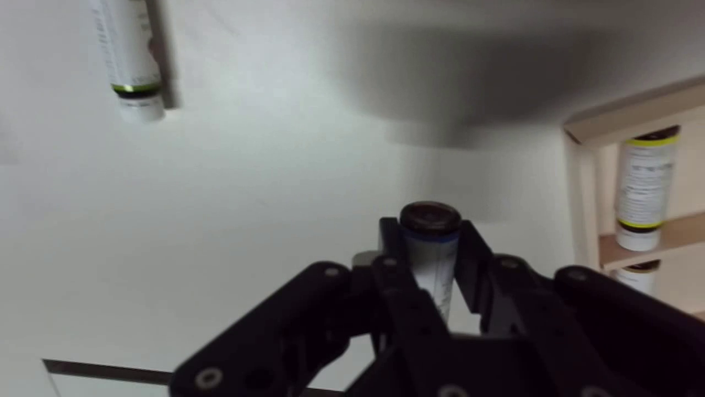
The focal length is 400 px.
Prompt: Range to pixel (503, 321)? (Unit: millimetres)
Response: 115 mm

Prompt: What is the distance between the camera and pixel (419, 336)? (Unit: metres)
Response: 0.087 m

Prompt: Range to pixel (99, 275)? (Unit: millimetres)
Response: 308 mm

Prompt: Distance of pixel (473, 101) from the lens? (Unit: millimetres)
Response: 225 mm

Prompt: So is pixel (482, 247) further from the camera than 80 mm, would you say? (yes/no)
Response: Yes

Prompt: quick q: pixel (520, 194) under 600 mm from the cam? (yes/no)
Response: Yes

